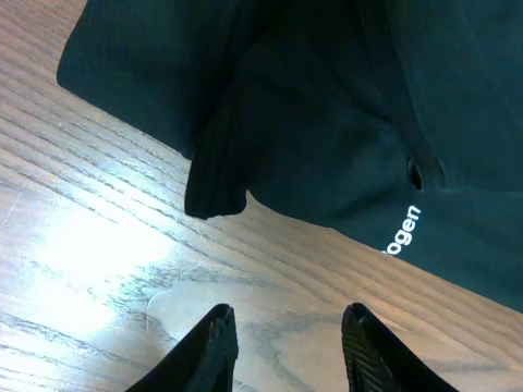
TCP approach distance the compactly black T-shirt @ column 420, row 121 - 13cm.
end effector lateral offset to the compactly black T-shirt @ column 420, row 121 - 8cm to the right.
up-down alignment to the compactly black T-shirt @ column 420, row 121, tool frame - 2cm up.
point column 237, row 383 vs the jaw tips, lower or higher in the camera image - Lower.
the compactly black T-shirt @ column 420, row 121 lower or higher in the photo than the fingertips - Higher.
